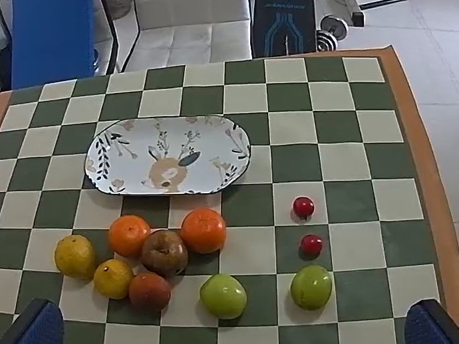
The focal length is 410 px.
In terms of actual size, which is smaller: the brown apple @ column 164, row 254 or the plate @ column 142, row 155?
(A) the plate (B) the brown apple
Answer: (B) the brown apple
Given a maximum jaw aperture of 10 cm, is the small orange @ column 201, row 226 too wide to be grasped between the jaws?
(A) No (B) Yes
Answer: (A) No
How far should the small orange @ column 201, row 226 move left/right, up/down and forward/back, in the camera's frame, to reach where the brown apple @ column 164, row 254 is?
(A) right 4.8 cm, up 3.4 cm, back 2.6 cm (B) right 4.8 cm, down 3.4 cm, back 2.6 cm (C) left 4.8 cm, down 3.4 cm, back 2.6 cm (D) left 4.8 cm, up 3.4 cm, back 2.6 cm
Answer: (C) left 4.8 cm, down 3.4 cm, back 2.6 cm
